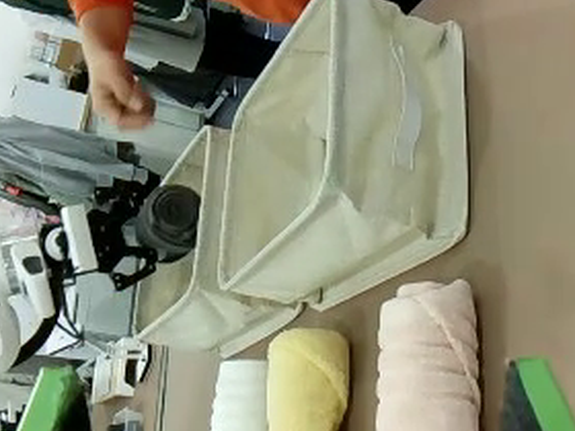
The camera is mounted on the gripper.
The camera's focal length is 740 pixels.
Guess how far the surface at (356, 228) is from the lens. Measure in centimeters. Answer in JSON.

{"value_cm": 58.2}

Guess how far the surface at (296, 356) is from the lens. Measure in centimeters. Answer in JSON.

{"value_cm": 69.3}

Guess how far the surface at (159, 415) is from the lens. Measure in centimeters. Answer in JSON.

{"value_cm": 220.3}

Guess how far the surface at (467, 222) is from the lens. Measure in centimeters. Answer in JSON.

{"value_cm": 58.6}

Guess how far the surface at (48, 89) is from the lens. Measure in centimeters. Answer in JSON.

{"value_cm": 476.9}

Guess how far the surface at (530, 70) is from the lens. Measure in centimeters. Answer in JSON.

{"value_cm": 55.1}

